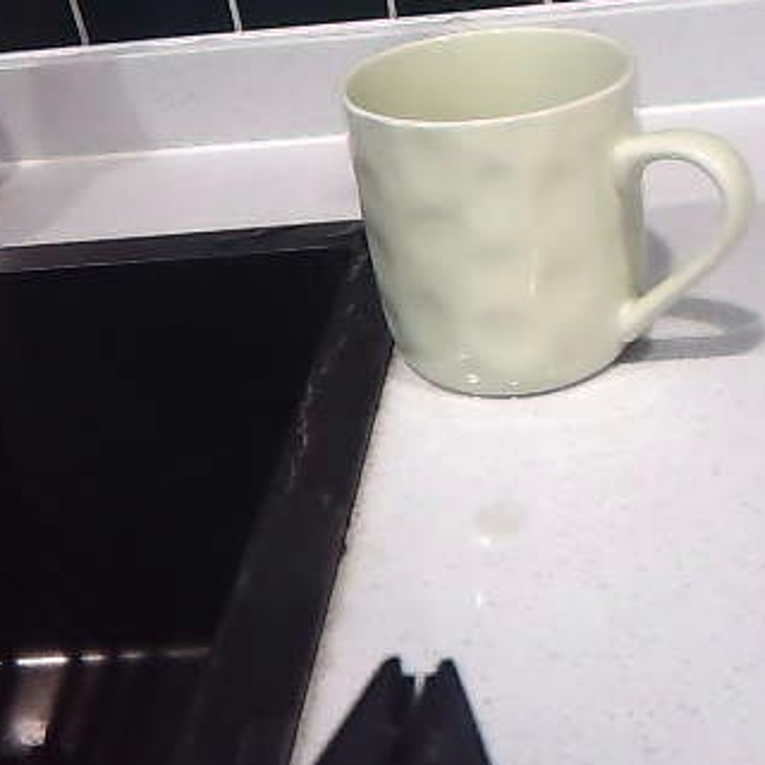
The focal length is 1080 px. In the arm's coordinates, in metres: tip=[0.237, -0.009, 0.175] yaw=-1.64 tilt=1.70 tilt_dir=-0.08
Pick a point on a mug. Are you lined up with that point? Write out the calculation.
Mug: pixel (488, 213)
Spot straight below the gripper: below the picture
Error right in the picture ≈ -0.010 m
Error up in the picture ≈ 0.207 m
Picture right, in the arm's axes = (cos(yaw), sin(yaw)) = (cos(-1.64), sin(-1.64)) = (-0.069, -0.998)
Picture up, in the arm's axes = (-sin(yaw), cos(yaw)) = (0.998, -0.069)
Move = error right × picture right + error up × picture up = -0.010 × (-0.069, -0.998) + 0.207 × (0.998, -0.069) = (0.207, -0.004) m
New position = tip + move = (0.237, -0.009) + (0.207, -0.004) = (0.444, -0.013) m
Length of the move = √(0.207² + (-0.004)²) = 0.207 m
Lined up (within 0.02 m)? 0.207 ≥ 0.02, so no
